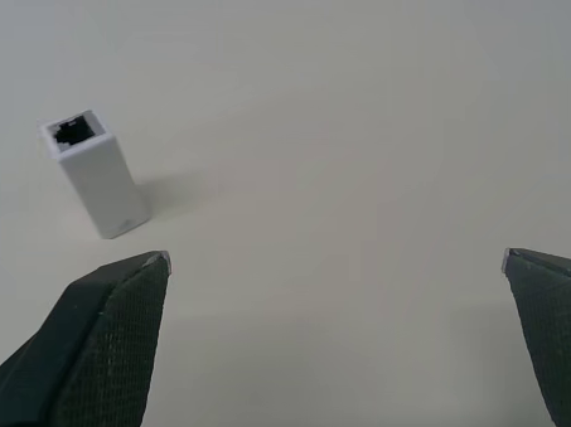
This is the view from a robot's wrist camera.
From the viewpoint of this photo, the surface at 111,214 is 16 centimetres away.
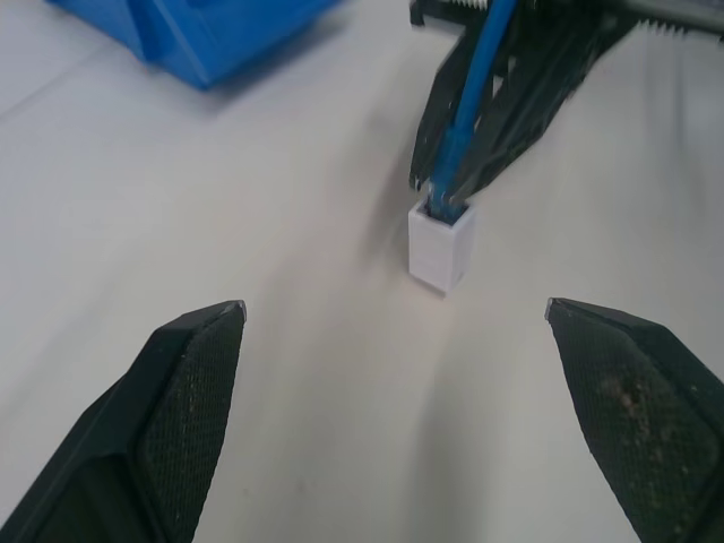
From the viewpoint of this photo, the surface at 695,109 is 27 centimetres away.
